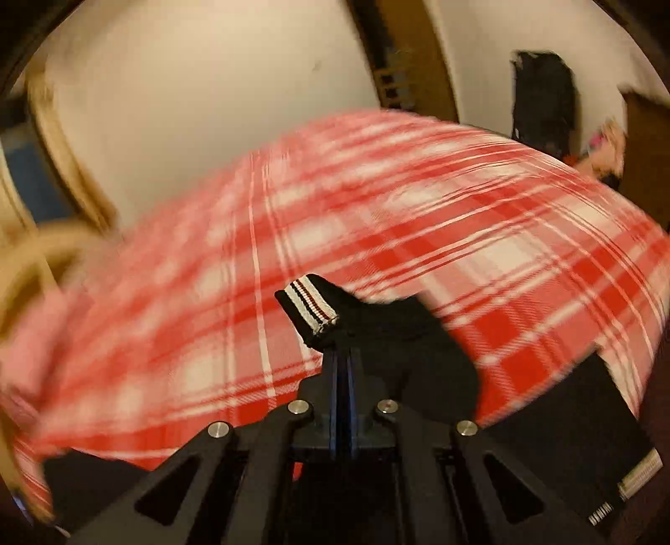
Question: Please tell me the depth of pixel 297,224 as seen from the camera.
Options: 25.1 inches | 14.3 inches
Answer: 14.3 inches

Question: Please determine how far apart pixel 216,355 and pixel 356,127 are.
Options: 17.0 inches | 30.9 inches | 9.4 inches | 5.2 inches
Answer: 30.9 inches

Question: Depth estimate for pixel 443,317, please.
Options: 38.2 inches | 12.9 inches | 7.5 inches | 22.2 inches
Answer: 7.5 inches

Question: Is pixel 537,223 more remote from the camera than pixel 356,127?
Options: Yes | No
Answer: No

